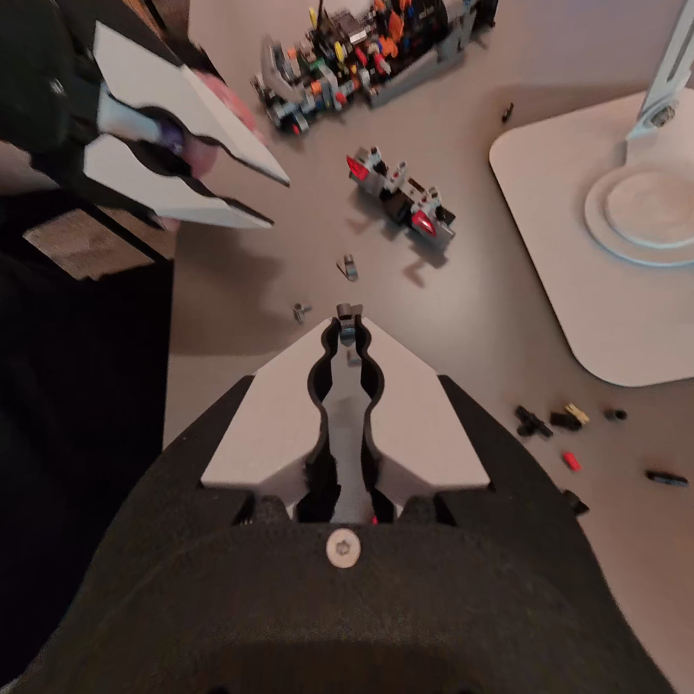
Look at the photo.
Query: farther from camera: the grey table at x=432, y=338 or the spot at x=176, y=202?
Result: The grey table at x=432, y=338 is the more distant one.
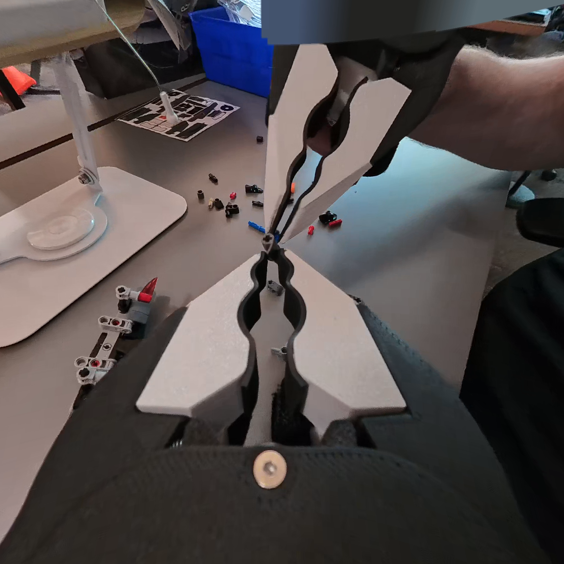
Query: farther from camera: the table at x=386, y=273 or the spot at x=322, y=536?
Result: The table at x=386, y=273 is the more distant one.
